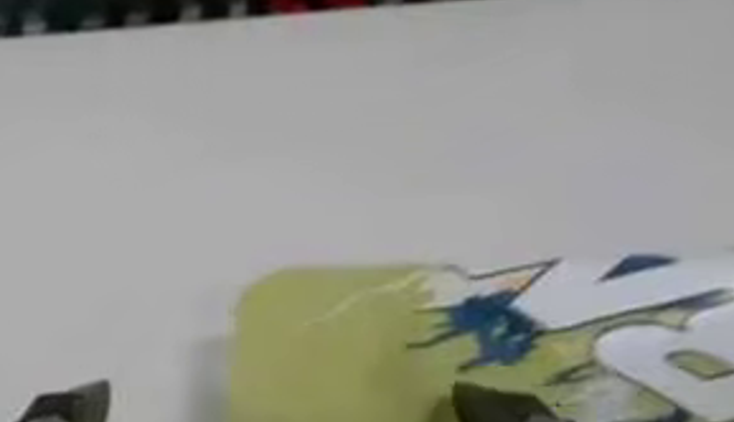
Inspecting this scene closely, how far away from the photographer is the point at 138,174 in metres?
0.394

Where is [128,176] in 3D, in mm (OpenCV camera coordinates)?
(-115, -16, 392)

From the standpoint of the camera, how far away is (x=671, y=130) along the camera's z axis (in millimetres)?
426

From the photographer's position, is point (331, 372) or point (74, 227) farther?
point (74, 227)

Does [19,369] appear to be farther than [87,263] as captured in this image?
No

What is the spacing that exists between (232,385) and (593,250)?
0.157 metres

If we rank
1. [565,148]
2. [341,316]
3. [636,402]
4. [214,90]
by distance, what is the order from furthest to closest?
[214,90] > [565,148] > [341,316] > [636,402]

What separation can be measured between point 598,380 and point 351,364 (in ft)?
0.242

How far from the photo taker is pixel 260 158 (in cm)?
40.5

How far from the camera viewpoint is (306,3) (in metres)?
1.149

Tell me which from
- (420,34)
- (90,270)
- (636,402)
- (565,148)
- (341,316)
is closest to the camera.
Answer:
(636,402)

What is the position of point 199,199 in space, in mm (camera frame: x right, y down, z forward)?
(-77, -5, 374)

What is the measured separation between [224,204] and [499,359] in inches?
5.99

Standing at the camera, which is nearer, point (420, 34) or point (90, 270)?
point (90, 270)

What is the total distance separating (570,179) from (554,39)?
156 millimetres

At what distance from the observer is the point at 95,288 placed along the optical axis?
32.1 centimetres

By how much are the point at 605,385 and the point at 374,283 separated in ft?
0.276

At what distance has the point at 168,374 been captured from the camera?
0.282m

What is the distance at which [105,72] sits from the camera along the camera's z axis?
1.619 ft

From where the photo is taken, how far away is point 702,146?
41.4 centimetres

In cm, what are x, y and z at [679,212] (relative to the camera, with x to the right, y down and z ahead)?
(12.6, 0.0, 36.8)

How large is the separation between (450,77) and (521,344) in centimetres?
23.0

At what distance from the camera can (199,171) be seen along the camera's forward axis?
15.58 inches
